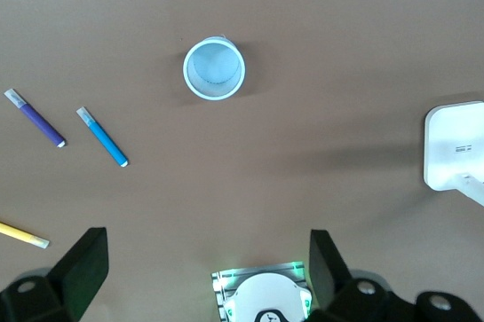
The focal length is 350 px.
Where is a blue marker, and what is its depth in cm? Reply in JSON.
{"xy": [94, 127], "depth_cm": 61.8}
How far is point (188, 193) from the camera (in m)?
0.670
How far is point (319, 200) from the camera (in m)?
0.677
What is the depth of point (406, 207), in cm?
68.4
